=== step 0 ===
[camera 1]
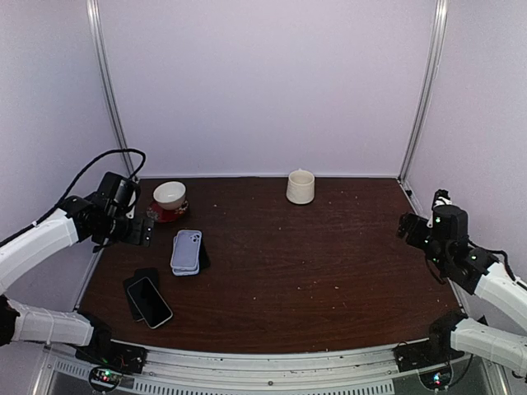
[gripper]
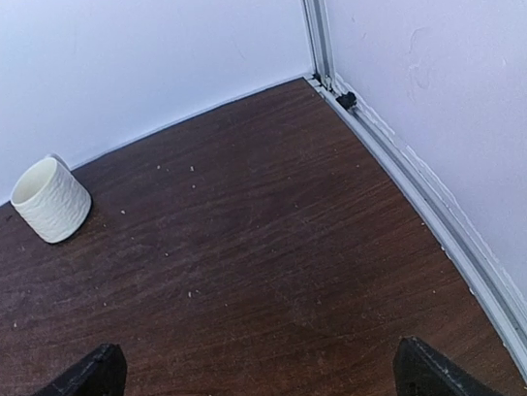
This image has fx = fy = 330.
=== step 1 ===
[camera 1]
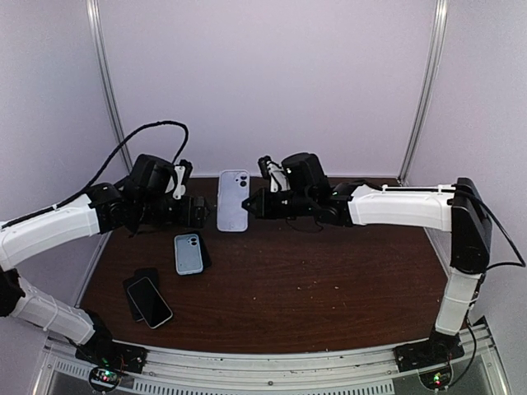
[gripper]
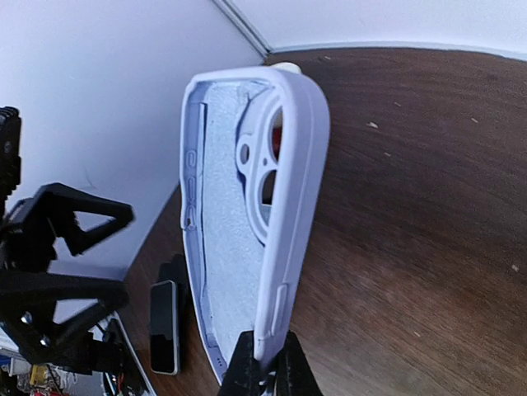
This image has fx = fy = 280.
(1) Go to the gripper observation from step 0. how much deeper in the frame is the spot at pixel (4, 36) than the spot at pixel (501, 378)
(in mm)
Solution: 165 millimetres
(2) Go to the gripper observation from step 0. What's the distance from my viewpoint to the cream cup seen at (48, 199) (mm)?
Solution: 368 millimetres
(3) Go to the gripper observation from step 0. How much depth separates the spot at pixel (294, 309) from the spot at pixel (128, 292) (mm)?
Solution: 48 millimetres
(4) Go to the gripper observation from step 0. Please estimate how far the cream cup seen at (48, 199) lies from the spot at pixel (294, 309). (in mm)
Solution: 334 millimetres
